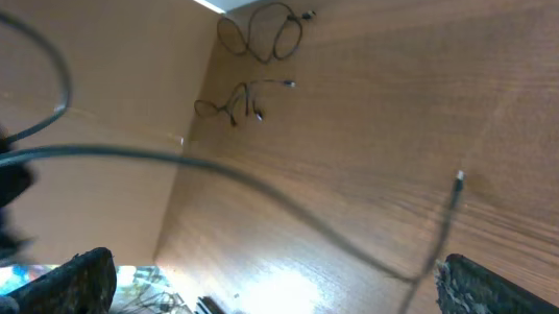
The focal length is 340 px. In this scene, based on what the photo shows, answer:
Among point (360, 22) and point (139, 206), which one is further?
point (139, 206)

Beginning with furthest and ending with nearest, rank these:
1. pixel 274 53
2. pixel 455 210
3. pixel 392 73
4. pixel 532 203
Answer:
1. pixel 274 53
2. pixel 392 73
3. pixel 455 210
4. pixel 532 203

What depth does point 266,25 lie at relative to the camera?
837mm

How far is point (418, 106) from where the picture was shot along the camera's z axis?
18.49 inches

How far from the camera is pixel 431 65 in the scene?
1.538 ft

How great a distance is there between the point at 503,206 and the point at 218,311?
1.920 ft

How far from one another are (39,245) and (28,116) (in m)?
0.332

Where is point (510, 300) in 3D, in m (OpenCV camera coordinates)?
(0.047, 0.029, 0.068)

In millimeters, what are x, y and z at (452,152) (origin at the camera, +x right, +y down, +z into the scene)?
(216, -5, 421)

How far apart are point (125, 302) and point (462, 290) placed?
9.613 feet

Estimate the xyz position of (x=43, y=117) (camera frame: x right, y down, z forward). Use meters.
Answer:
(-0.587, -0.099, 0.834)

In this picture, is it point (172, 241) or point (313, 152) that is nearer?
point (313, 152)

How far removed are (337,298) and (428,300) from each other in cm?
14.1

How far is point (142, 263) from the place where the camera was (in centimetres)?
104.1

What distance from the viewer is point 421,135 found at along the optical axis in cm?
45.8

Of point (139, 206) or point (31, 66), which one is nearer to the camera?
point (31, 66)

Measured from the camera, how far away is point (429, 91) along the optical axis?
1.521 ft

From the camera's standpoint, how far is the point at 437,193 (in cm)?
42.5

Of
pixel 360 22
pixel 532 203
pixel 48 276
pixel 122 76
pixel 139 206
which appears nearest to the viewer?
pixel 48 276

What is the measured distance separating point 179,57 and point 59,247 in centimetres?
61.6

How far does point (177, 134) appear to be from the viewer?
3.404 ft

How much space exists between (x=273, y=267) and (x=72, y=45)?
0.739m

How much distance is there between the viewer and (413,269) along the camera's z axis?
1.403 feet
